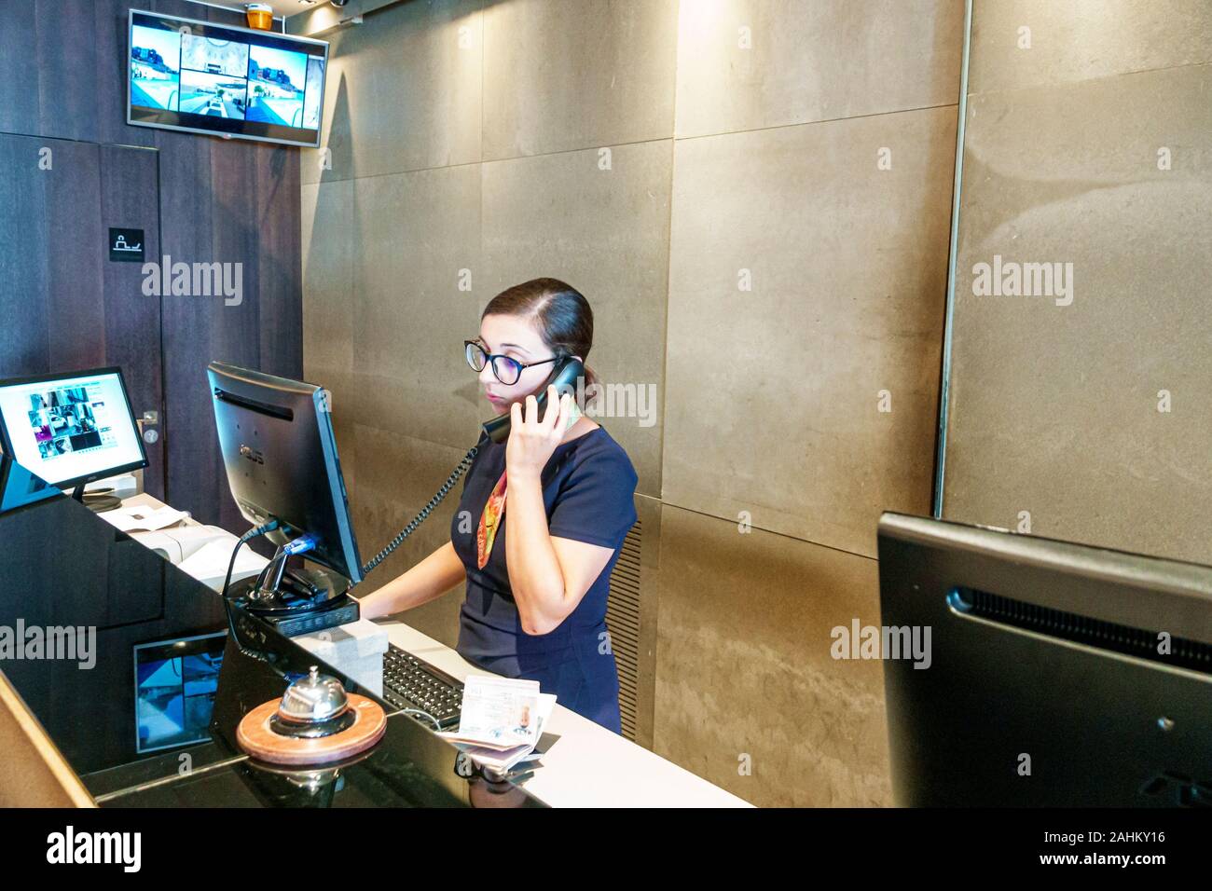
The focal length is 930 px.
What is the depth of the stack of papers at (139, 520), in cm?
327.9
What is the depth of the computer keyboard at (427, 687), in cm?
176.6
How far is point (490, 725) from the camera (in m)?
1.396
